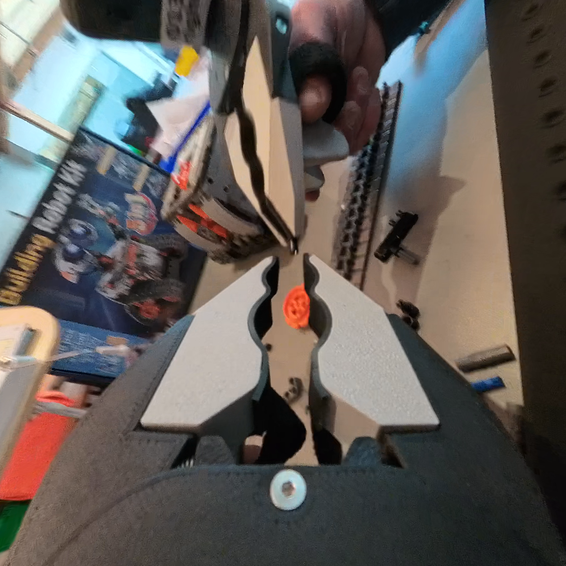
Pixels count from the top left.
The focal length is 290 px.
Operator: Compared with the surface at (x=48, y=255), is the surface at (x=529, y=274) closer to the camera?
Robot: yep
Operator: Taking depth into account, what's the distance between the surface at (x=529, y=274) and the surface at (x=40, y=436)? Use centimeters. Answer in a sentence.
Robot: The distance separating the surface at (x=529, y=274) and the surface at (x=40, y=436) is roughly 184 centimetres.
Operator: Can you tell me which is farther away, the surface at (x=202, y=40) or the surface at (x=264, y=109)? Answer in a sentence.
Robot: Out of the surface at (x=202, y=40) and the surface at (x=264, y=109), the one further from the camera is the surface at (x=202, y=40).
Operator: From the camera's point of view, is the surface at (x=284, y=232) more than 22 centimetres away?
Robot: nope
Operator: depth of the surface at (x=40, y=436) relative to the surface at (x=87, y=317), how much more
Use centimeters. Answer in a sentence.
Robot: The surface at (x=40, y=436) is more remote from the camera than the surface at (x=87, y=317) by 94 centimetres.
